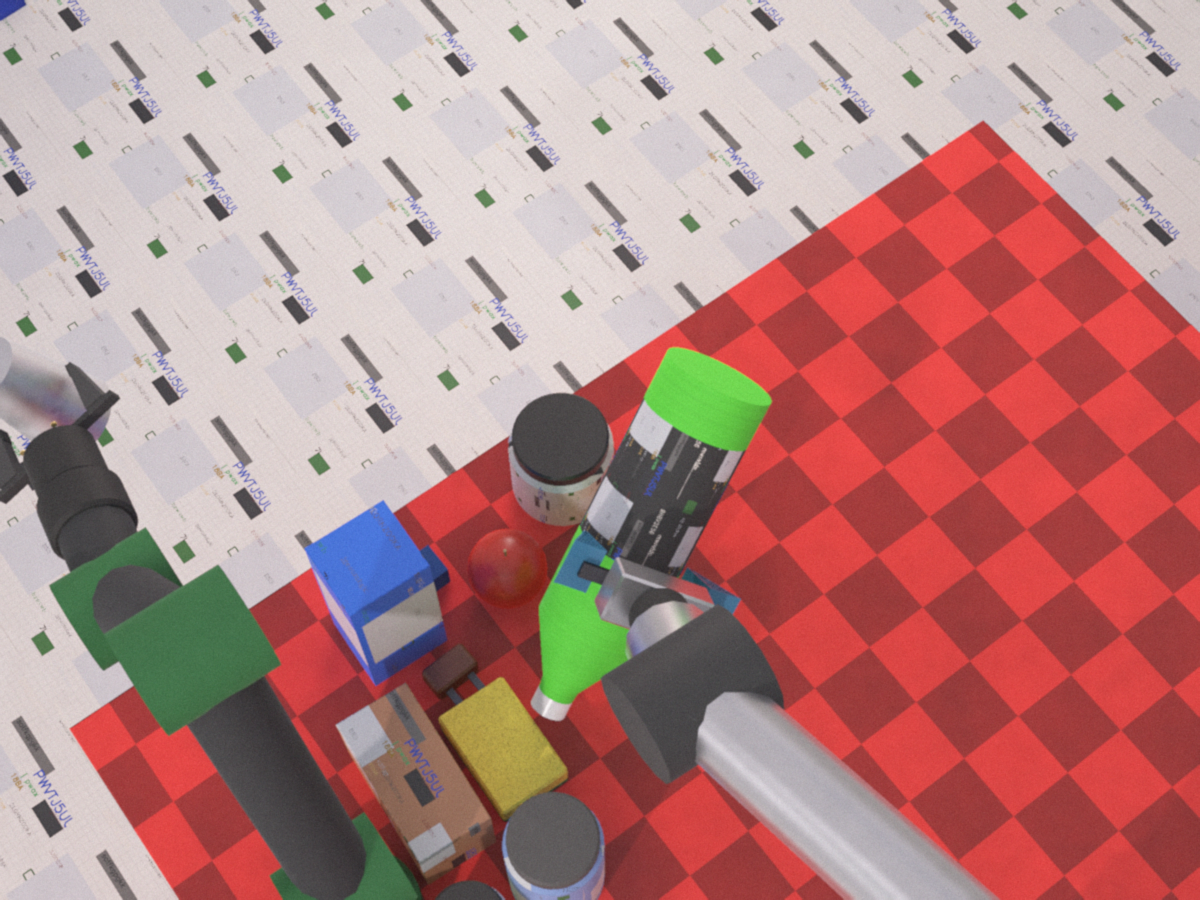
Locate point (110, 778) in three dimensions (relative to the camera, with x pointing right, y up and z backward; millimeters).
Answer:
(-397, -267, -1451)

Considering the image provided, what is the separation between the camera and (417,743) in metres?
1.380

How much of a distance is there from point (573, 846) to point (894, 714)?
32.5 centimetres

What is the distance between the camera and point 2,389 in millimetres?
1404

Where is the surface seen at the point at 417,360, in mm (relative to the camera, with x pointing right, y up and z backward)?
(-237, 116, -2322)

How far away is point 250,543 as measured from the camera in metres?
2.213

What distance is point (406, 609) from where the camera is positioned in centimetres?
138.8

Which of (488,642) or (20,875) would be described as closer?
(488,642)

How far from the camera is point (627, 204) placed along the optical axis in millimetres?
2423

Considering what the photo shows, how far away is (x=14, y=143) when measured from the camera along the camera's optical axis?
8.093 feet

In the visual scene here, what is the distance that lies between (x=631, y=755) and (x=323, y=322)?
1054mm

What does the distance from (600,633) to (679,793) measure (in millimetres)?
166

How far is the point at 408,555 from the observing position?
1.350m

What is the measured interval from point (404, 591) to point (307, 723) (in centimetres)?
18.9

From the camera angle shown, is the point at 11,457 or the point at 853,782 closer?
the point at 853,782

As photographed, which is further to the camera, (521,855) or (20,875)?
(20,875)

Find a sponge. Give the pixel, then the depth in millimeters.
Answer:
[503,748], 1432 millimeters

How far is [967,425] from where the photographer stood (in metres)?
1.586
